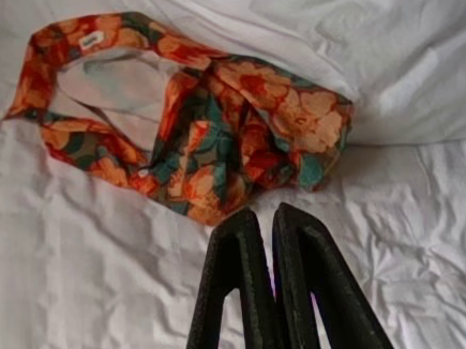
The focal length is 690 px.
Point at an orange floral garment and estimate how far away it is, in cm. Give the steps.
Pixel: (254, 125)
Opposite edges: (143, 193), (207, 47)
Span in pixels = √((207 − 143)² + (193 − 47)²) = 159 px
Physical span ≈ 20.0 cm
Depth = focal length × physical span / span in pixels = 690 × 20.0 / 159 = 86.8 cm
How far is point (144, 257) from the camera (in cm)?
79.9
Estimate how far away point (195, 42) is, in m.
0.907
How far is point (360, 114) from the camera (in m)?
0.880
